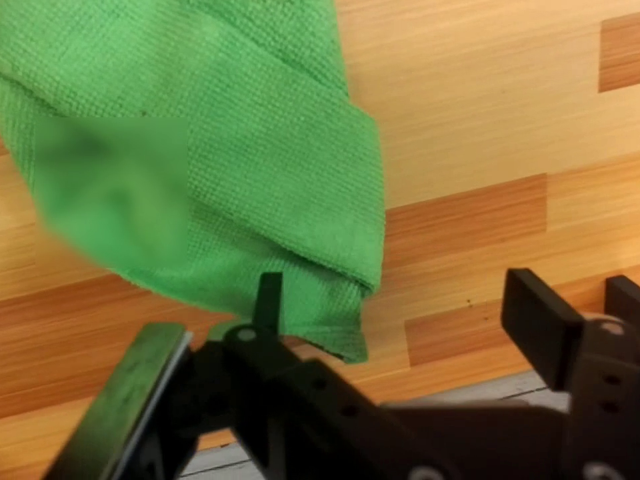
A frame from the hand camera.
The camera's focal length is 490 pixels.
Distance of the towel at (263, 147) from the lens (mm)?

The towel at (263, 147) sits about 183 mm away.

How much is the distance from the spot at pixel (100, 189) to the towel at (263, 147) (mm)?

62 mm or so.

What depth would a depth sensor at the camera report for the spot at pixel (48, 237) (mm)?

The camera is 204 mm from the spot at pixel (48, 237).

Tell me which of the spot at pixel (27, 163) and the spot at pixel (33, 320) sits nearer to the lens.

The spot at pixel (27, 163) is in front.

